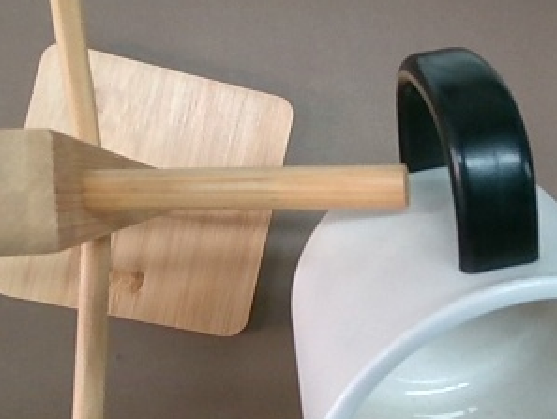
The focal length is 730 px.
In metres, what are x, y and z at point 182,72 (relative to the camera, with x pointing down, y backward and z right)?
(-0.088, -0.475, -0.060)

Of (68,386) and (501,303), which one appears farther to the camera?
(68,386)

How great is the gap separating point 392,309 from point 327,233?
0.06m

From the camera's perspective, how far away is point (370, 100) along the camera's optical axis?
0.49m

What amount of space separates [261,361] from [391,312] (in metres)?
0.36

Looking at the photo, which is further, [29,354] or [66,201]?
[29,354]

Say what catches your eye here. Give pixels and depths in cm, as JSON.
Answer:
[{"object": "rack peg", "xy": [246, 190], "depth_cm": 16.5}, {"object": "black handle", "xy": [481, 162], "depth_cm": 13.2}]

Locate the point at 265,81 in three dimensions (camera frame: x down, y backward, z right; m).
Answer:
(-0.085, -0.486, -0.007)

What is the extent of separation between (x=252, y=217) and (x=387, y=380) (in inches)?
10.12

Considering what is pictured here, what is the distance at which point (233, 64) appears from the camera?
48.4cm

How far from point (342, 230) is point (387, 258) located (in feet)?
0.11

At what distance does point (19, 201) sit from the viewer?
0.15m

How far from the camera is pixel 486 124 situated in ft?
0.44

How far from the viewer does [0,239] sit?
151 mm

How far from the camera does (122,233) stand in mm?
473

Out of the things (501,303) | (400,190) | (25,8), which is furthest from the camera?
(25,8)

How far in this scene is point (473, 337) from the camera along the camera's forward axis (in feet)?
0.75

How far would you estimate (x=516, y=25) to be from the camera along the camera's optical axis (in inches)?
19.61
